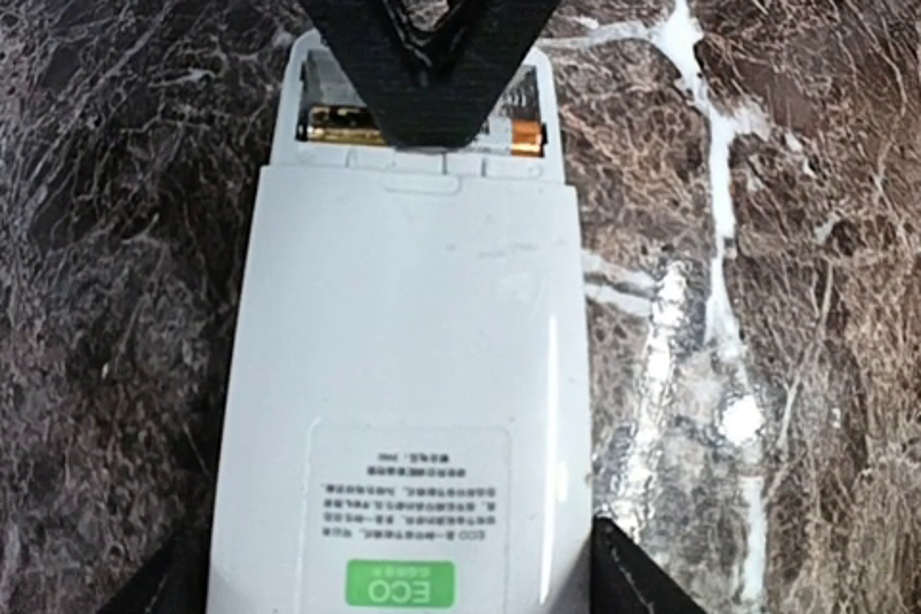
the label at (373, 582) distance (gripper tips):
1.3 cm
